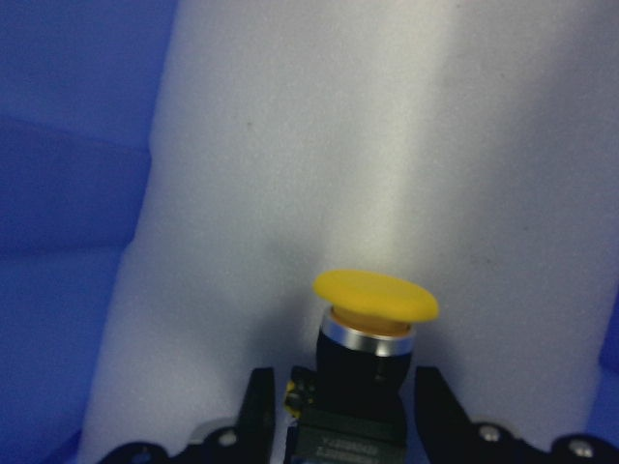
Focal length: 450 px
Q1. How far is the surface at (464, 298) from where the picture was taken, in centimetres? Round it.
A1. 16

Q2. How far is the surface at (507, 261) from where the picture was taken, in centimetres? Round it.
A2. 16

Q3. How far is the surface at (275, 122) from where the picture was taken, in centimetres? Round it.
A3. 16

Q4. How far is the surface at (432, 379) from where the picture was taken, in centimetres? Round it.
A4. 15

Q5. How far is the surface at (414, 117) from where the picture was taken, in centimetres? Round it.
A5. 16

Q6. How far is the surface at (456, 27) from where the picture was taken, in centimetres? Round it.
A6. 16

